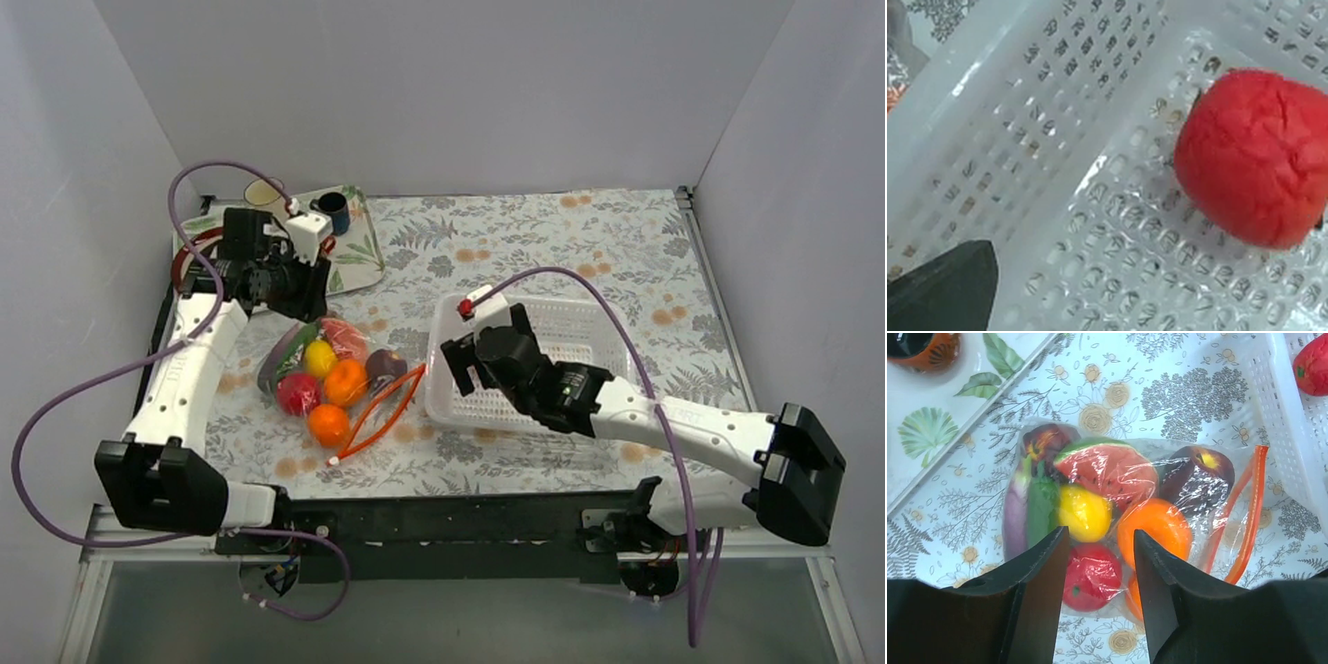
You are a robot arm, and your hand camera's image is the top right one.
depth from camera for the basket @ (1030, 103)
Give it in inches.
About 9.3 inches.
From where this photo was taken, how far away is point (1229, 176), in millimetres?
The depth is 241 millimetres.
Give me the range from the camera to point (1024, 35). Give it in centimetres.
I'd estimate 21.2 centimetres.
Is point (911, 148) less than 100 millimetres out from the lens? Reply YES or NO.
NO.
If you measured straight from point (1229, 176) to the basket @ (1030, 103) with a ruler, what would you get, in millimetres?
About 75 millimetres apart.
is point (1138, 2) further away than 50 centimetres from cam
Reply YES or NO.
NO.
